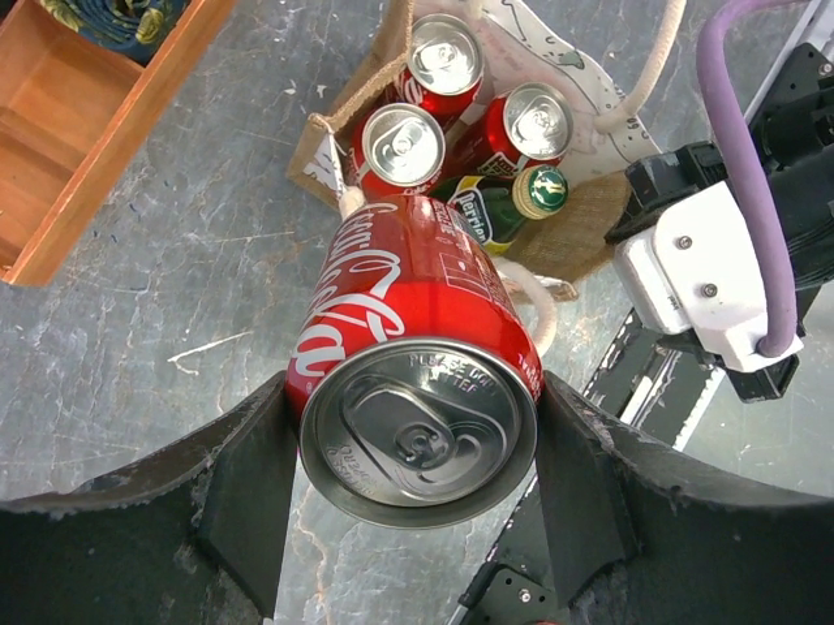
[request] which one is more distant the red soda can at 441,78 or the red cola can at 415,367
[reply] It would be the red soda can.
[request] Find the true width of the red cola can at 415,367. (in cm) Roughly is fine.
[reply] My estimate is 6 cm.
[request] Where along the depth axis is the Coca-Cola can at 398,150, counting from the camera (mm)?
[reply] Estimated at 322 mm.
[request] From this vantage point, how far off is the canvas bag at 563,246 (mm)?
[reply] Depth: 357 mm.
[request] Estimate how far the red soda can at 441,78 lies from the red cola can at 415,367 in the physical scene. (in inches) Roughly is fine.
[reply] It comes to 11 in.
